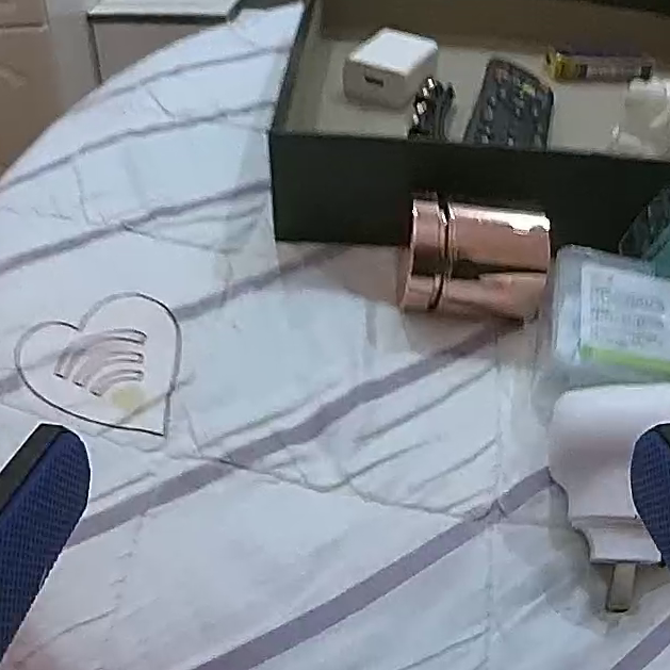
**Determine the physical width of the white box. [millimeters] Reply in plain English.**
Best guess: 48 mm.

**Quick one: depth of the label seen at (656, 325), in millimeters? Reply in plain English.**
I'd estimate 214 mm.

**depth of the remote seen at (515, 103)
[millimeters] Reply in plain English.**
About 345 mm.

